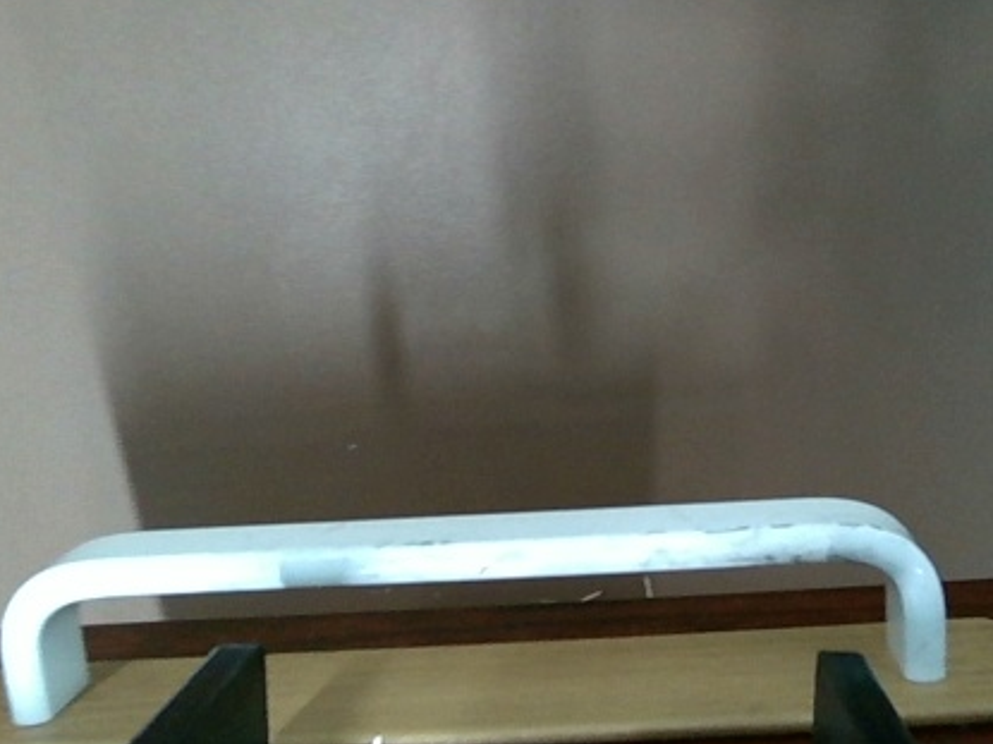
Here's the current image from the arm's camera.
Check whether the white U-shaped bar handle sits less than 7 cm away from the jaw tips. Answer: Yes
